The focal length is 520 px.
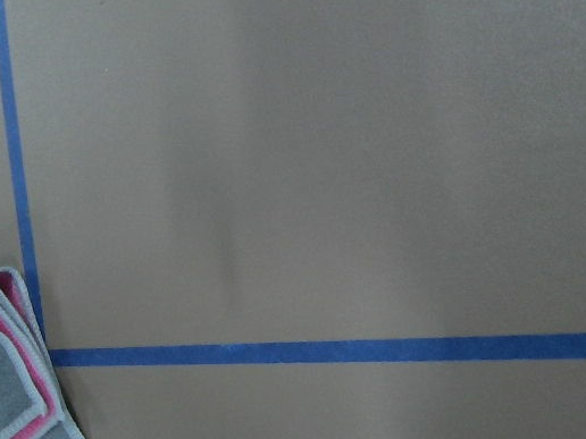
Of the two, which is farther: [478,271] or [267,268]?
[267,268]

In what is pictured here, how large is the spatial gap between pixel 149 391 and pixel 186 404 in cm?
2.3

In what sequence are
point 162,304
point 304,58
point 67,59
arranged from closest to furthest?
point 304,58
point 162,304
point 67,59

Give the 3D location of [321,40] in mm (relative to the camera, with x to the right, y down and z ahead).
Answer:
(13, -81, 237)

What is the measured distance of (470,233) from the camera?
0.214 m

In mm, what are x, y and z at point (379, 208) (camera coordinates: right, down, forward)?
(38, -5, 229)

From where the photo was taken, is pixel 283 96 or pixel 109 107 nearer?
pixel 283 96

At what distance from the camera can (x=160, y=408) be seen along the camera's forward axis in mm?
274

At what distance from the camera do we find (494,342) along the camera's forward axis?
21.2cm

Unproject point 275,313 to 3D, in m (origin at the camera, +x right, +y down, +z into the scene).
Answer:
(-0.008, 0.045, 0.248)

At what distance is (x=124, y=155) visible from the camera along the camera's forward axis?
279 mm

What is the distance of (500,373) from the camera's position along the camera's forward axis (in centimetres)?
21.1

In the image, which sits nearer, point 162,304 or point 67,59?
point 162,304

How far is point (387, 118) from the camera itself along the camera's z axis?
0.226 m

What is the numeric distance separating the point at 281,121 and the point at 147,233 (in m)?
0.093

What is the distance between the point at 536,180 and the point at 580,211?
20 mm

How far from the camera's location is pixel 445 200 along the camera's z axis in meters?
0.218

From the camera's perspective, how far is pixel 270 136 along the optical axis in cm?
24.8

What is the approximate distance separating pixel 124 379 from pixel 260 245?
0.111m

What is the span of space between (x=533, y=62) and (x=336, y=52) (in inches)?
3.20

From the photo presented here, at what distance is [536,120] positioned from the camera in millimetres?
204

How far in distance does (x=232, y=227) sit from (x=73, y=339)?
12.0 centimetres

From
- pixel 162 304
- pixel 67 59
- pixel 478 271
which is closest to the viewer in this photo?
pixel 478 271
